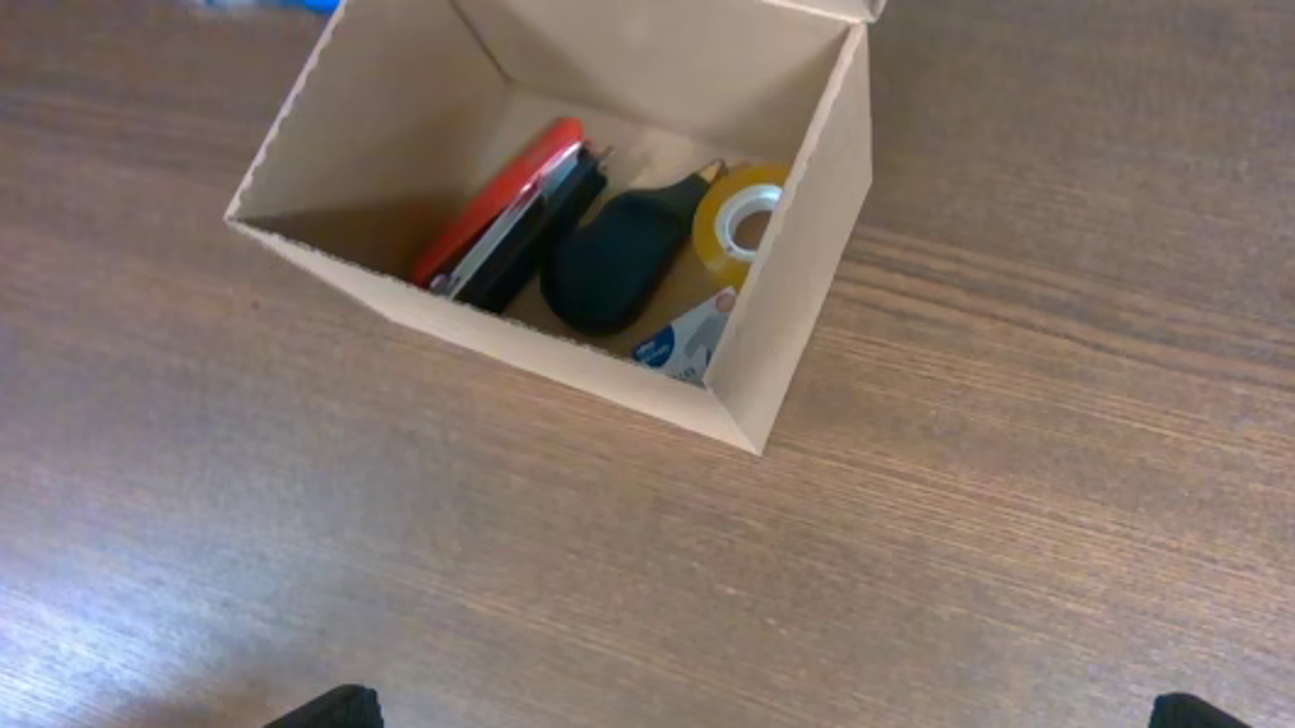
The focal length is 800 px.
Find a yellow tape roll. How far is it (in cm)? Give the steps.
Location: (751, 186)
Endpoints: (711, 270), (754, 166)
Size in pixels = sqrt((754 - 711)**2 + (270 - 166)**2) = 113 px
Actual size ~ 5.0 cm
Distance = focal length * actual size / size in pixels = 800 * 5.0 / 113 = 35.4 cm
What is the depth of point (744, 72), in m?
0.308
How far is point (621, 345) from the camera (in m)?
0.354
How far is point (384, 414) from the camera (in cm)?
36.6
